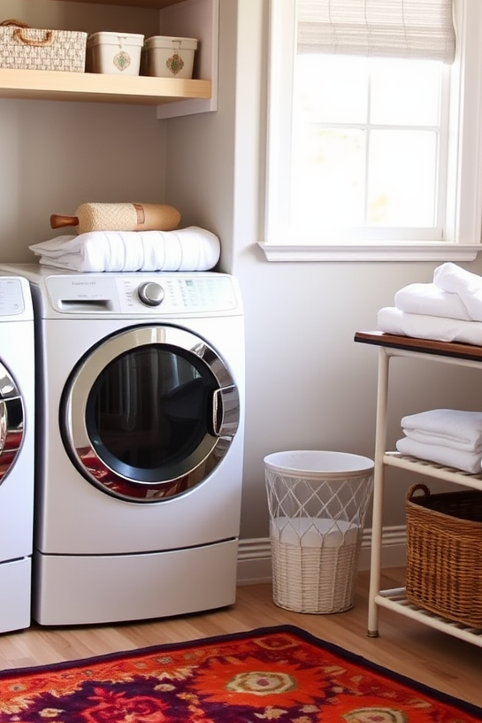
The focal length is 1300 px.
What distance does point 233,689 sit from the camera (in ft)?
9.82

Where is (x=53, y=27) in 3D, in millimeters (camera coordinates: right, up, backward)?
(-564, 1003, -3933)

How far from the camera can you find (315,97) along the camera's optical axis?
3859 mm

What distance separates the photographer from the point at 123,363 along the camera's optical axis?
338cm

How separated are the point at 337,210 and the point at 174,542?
1.12m

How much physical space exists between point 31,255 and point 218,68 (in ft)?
2.62

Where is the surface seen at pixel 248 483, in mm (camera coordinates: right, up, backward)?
(23, -361, -3852)

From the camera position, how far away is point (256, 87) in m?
3.70

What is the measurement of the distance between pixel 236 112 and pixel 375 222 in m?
0.58

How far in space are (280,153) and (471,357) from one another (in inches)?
40.1

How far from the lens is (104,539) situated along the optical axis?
342cm

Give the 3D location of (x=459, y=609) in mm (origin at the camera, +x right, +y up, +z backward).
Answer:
(531, -602, -3166)

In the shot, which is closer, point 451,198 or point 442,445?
point 442,445

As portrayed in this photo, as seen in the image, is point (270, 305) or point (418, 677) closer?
point (418, 677)

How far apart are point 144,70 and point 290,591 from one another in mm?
1577

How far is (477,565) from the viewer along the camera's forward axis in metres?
3.12

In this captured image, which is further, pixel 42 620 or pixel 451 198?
pixel 451 198

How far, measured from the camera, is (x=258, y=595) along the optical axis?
379 cm

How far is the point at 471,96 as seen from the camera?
13.0ft

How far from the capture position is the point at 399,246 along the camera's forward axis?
3906mm

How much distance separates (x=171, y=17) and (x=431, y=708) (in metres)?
2.26
